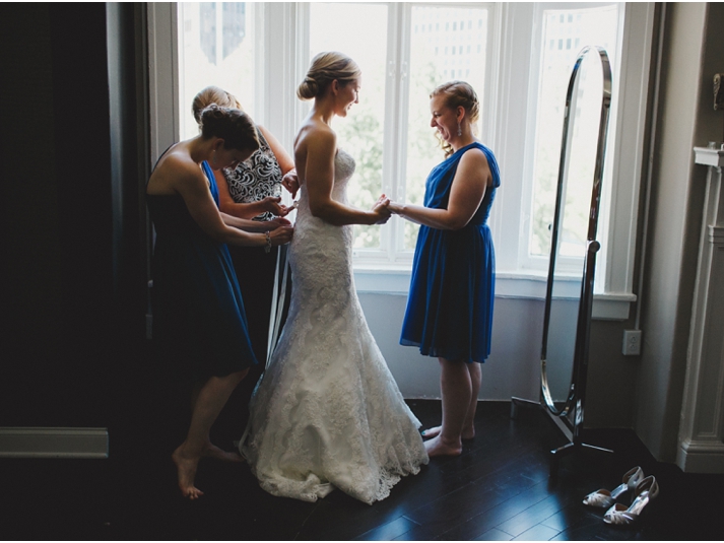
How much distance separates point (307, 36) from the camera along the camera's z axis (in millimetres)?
3377

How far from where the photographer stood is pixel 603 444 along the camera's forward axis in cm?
317

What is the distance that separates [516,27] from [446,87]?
823 millimetres

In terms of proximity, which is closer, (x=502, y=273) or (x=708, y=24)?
(x=708, y=24)

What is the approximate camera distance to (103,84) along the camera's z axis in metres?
2.70

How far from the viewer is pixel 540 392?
3225 millimetres

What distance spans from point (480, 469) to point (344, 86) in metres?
1.55

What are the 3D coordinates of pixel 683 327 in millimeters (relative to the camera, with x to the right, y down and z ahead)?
(1279, 222, 2910)

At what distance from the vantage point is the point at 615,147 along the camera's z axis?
3.18 meters

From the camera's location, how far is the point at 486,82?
3427 mm

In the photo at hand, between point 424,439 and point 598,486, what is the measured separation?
2.41 feet

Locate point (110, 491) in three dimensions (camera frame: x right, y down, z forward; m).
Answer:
(-0.89, 0.78, 2.61)

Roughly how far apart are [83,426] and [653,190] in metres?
2.57

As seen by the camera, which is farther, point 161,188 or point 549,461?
point 549,461

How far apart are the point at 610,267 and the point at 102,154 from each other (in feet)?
7.14

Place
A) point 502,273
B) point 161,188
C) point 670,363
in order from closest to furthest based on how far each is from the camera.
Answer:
1. point 161,188
2. point 670,363
3. point 502,273

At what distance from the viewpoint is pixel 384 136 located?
350 cm

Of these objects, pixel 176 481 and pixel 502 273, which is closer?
pixel 176 481

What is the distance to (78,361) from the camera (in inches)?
114

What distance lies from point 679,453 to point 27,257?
2668 mm

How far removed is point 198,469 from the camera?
9.24ft

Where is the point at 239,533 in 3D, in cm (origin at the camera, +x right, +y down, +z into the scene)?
(-39, 84, 236)

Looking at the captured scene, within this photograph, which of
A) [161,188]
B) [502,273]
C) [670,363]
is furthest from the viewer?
[502,273]
